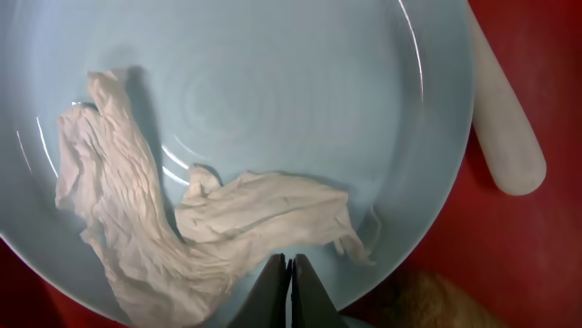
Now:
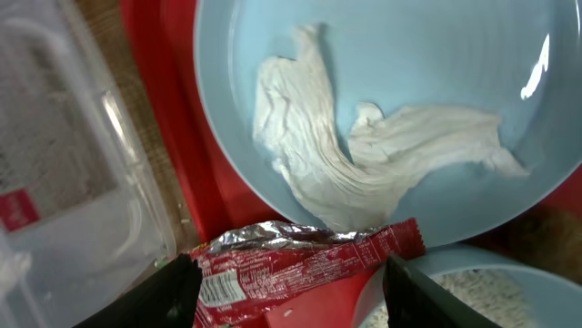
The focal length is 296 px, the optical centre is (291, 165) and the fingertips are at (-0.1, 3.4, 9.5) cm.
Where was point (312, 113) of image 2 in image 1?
[126, 177]
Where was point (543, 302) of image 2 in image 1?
out of view
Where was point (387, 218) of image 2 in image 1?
[211, 311]
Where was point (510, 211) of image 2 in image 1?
[366, 287]
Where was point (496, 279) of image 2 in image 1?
out of view
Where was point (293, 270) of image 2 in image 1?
out of view
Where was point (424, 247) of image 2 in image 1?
out of view
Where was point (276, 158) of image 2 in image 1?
[85, 231]
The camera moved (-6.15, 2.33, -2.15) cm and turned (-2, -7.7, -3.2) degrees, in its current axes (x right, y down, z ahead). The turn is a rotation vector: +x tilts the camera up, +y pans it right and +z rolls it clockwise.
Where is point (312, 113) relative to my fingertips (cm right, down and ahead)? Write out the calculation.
Same point in image 1: (126, 177)
Lens distortion: small
Corrected for the turn = (126, 177) rotated by (2, 7.7, 3.2) degrees = (175, 159)
Parallax in x = 175 - 312 = -137 px
Pixels from centre = 175 - 291 = -116 px
Depth = (focal length * move right - pixels from centre * move ahead) / parallax = (296 * (-6.15) - (-116) * (-2.15)) / (-137) = (-1820.4 - 249.4) / (-137) = -2069.8 / (-137) = 15.1 cm
Right of the camera = (x - centre x) * depth / focal length = (312 - 291) * 15.1 / 296 = 1.1 cm
Down from the camera = (y - centre y) * depth / focal length = (113 - 165) * 15.1 / 296 = -2.7 cm
Offset = (right, down, depth) - fingertips = (1.1, -2.7, 15.1) - (-0.1, 3.4, 9.5) = (1.2, -6.1, 5.6) cm
Would the fingertips close on that exact spot? no
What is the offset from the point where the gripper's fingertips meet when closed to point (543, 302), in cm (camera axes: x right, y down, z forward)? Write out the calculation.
Same point in image 1: out of view, so can't triangulate
Depth by eye: about 13.1 cm
Right of the camera: about 11.3 cm
Down from the camera: about 6.2 cm
Offset = (right, down, depth) - fingertips = (11.3, 6.2, 13.1) - (-0.1, 3.4, 9.5) = (11.4, 2.8, 3.6) cm
Would the fingertips close on that exact spot? no
